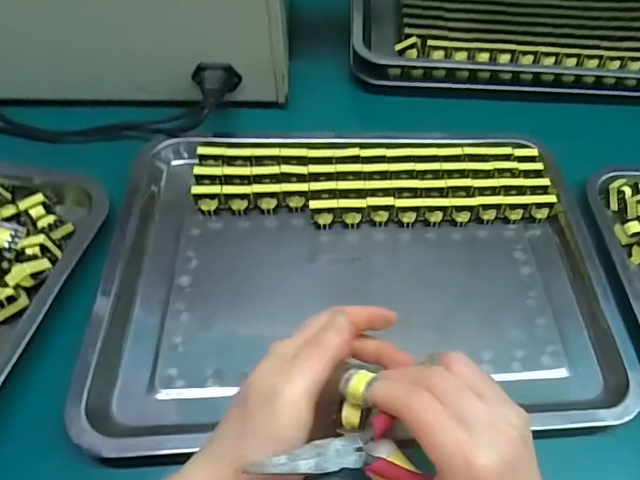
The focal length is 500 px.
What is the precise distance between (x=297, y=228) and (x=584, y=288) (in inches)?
9.91

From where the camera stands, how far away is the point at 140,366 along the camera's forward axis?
0.371 metres

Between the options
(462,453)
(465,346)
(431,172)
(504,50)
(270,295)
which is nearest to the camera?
(462,453)

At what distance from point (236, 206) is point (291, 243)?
5.7 centimetres

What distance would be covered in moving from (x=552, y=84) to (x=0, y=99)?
1.901 feet

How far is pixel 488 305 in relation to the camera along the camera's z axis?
0.397 meters

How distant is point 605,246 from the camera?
16.02 inches

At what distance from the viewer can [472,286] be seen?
40.7 centimetres

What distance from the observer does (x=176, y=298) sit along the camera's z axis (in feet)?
1.350

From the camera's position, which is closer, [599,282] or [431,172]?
[599,282]

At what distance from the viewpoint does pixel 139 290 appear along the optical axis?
410 millimetres

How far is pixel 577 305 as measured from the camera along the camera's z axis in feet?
1.270

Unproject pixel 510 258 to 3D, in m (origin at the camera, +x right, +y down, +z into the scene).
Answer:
(0.169, 0.017, 0.424)

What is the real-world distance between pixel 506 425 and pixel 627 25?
545 mm

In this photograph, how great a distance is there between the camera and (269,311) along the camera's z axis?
0.408 meters

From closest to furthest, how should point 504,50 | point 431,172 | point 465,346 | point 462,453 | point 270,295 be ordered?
point 462,453 < point 465,346 < point 270,295 < point 431,172 < point 504,50

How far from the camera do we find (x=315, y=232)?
453 mm

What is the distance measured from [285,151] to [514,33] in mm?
300

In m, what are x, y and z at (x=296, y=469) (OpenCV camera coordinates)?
(-0.009, 0.099, 0.217)

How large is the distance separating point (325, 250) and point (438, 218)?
0.342ft

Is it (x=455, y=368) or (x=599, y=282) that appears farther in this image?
(x=599, y=282)

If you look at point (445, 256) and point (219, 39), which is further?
point (219, 39)

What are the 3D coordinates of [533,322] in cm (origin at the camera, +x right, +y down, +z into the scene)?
(17.2, 6.6, 38.4)
